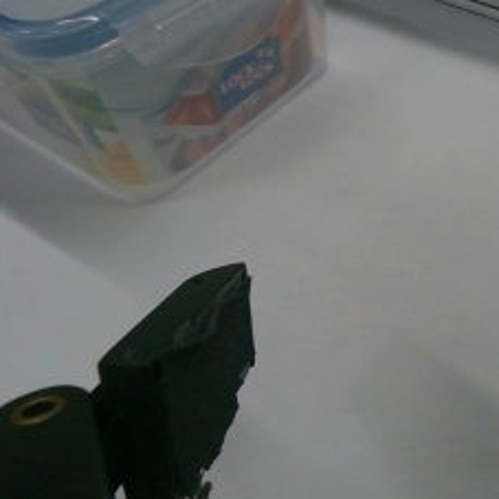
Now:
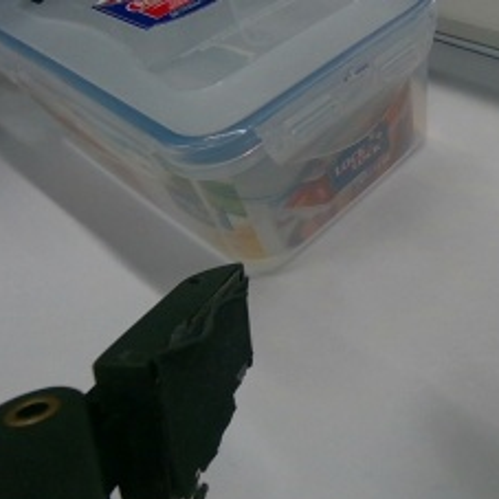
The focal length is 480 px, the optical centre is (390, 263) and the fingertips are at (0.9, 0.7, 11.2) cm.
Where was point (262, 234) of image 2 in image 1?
[139, 154]
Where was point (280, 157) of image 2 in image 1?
[146, 58]
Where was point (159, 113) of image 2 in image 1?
out of view
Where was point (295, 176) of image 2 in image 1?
[171, 87]
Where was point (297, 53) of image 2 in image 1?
out of view
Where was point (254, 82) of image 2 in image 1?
out of view
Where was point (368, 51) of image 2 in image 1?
out of view
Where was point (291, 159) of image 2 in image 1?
[161, 62]
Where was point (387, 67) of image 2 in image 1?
out of view
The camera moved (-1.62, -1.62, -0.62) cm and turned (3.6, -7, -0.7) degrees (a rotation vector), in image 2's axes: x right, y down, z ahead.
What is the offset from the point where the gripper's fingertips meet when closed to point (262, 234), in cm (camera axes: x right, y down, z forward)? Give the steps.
In image 1: (139, 154)
Lens distortion: small
With the camera's turn undone = (139, 154) rotated by (-3.6, 7, 0.7) degrees = (213, 188)
Shift in x = 213 - 262 = -49 px
Pixels from centre = 213 - 390 = -177 px
Depth = (focal length * move right - pixels from centre * move ahead) / shift = (480 * (-1.62) - (-177) * (-0.62)) / (-49) = (-777.6 - 109.74) / (-49) = -887.34 / (-49) = 18.1 cm
Right of the camera = (x - centre x) * depth / focal length = (262 - 390) * 18.1 / 480 = -4.8 cm
Down from the camera = (y - centre y) * depth / focal length = (234 - 263) * 18.1 / 480 = -1.1 cm
Offset = (right, down, depth) - fingertips = (-4.8, -1.1, 18.1) - (0.9, 0.7, 11.2) = (-5.7, -1.8, 6.9) cm
Would closing now pinch that exact spot? no
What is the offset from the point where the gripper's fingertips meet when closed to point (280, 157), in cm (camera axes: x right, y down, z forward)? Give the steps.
In image 1: (146, 58)
Lens distortion: small
With the camera's turn undone = (146, 58) rotated by (-3.6, 7, 0.7) degrees = (223, 100)
Shift in x = 223 - 280 = -57 px
Pixels from centre = 223 - 390 = -167 px
Depth = (focal length * move right - pixels from centre * move ahead) / shift = (480 * (-1.62) - (-167) * (-0.62)) / (-57) = (-777.6 - 103.54) / (-57) = -881.14 / (-57) = 15.5 cm
Right of the camera = (x - centre x) * depth / focal length = (280 - 390) * 15.5 / 480 = -3.6 cm
Down from the camera = (y - centre y) * depth / focal length = (157 - 263) * 15.5 / 480 = -3.4 cm
Offset = (right, down, depth) - fingertips = (-3.6, -3.4, 15.5) - (0.9, 0.7, 11.2) = (-4.5, -4.1, 4.3) cm
Would closing now pinch that exact spot? no
